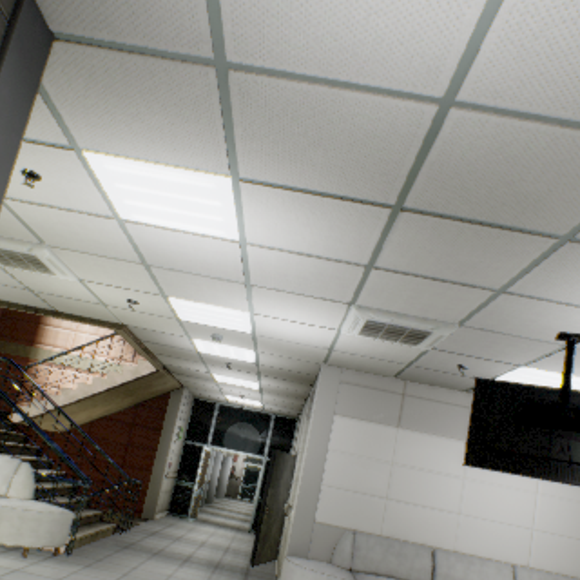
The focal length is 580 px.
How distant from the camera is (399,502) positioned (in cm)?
777

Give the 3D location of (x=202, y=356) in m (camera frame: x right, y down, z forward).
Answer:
(-1.50, 1.16, 9.64)

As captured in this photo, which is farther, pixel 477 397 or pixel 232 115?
pixel 477 397

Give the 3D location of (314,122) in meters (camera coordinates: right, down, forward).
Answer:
(0.11, -0.79, 2.96)

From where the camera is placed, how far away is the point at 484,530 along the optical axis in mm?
7697

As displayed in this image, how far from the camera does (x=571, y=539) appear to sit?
7.70 meters

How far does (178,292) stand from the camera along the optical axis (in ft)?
20.6

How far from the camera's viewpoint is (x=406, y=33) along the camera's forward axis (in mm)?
2341

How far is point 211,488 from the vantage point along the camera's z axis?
22.0m

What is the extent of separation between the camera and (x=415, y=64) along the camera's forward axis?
2.48 meters

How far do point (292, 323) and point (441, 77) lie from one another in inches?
168

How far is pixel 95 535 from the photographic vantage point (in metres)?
8.72

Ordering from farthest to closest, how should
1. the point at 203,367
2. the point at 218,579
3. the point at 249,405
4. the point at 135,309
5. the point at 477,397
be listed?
the point at 249,405
the point at 203,367
the point at 218,579
the point at 135,309
the point at 477,397

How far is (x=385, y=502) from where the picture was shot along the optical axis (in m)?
7.76

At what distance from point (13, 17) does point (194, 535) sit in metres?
11.6

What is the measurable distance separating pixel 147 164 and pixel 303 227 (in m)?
1.12

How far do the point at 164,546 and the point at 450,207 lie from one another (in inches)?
337

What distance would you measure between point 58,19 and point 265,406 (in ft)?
42.6

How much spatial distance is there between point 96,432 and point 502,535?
9.73 meters

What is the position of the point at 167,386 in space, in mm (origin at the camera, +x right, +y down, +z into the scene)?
(-2906, 2343, 13366)

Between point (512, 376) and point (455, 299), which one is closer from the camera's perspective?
point (455, 299)

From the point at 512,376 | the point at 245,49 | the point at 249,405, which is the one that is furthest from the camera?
the point at 249,405

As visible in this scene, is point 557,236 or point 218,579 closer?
point 557,236
